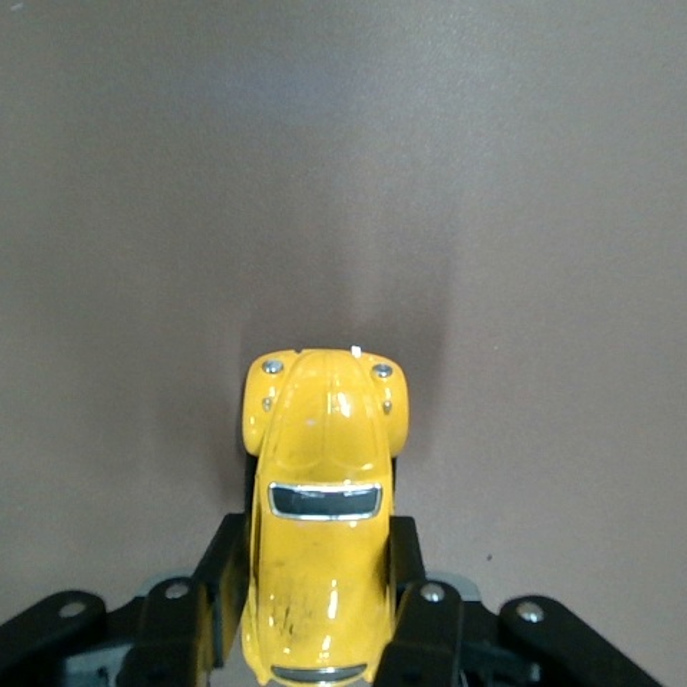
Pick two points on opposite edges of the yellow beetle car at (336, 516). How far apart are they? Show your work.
Actual size ≈ 3.5 cm
Edge pixels: (251, 516), (390, 516)
Size in the image = 390 - 251 = 139 px
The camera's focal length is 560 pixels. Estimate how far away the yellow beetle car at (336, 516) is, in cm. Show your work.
Distance = focal length * actual size / size in the image = 560 * 3.5 / 139 = 14.1 cm
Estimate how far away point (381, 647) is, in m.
0.140
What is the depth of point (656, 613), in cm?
18.7
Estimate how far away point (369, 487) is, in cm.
13.8
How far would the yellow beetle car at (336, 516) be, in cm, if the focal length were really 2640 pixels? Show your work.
Distance = focal length * actual size / size in the image = 2640 * 3.5 / 139 = 66.5 cm
